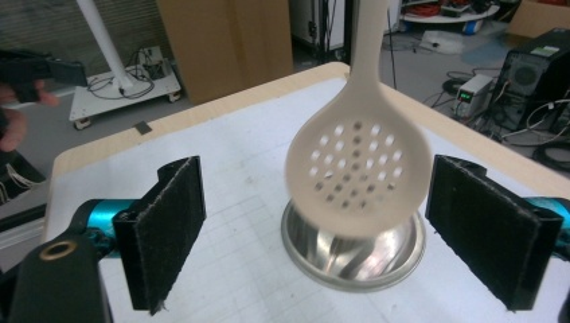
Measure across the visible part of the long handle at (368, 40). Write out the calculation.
True size ~ 1.6 cm
Edges: (356, 39), (381, 42)
Size in pixels = sqrt((381 - 356)**2 + (42 - 39)**2) = 25 px
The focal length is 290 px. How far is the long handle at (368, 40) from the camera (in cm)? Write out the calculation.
Distance from the camera = focal length * true size / size in pixels = 290 * 1.6 / 25 = 18.6 cm
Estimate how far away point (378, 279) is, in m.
0.258
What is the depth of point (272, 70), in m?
1.995
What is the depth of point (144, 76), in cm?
209.2
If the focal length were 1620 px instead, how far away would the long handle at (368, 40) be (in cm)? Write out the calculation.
Distance from the camera = focal length * true size / size in pixels = 1620 * 1.6 / 25 = 103.7 cm
